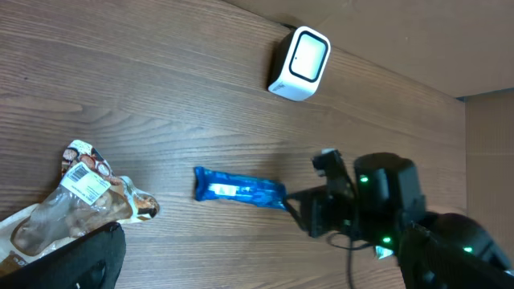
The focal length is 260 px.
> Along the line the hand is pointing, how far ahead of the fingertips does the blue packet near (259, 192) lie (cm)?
33.3 cm
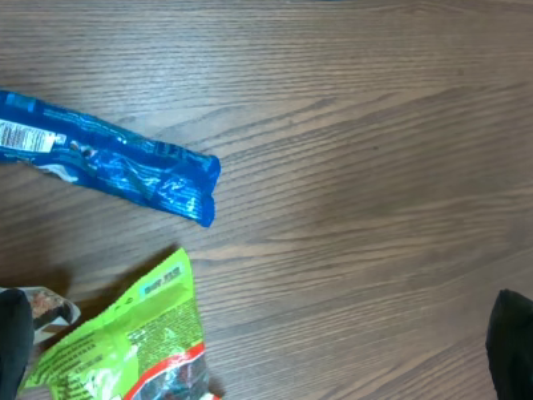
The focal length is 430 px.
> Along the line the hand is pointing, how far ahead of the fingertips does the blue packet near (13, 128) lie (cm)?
19.5 cm
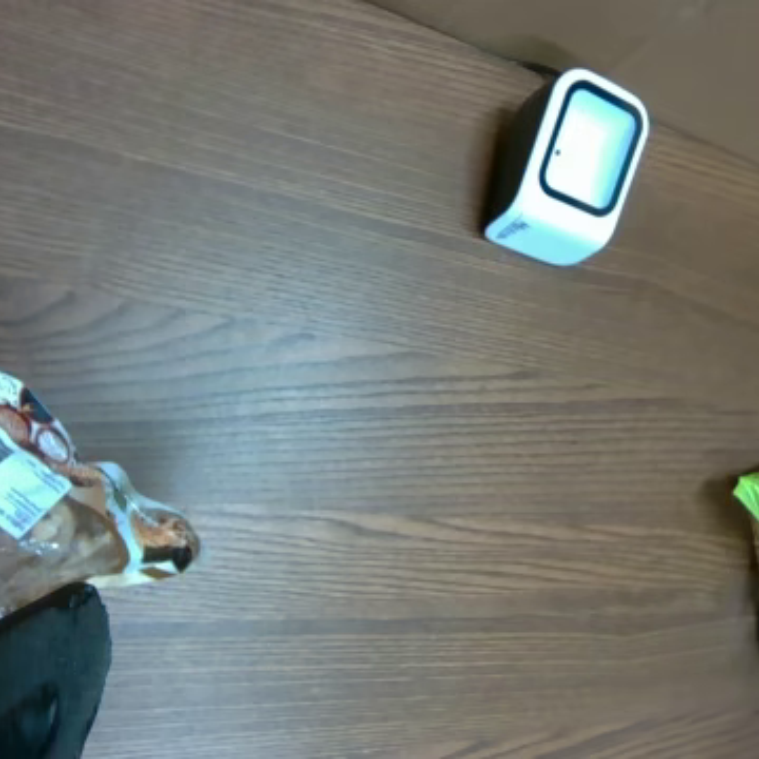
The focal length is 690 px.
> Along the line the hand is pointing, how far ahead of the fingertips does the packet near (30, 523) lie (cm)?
19.3 cm
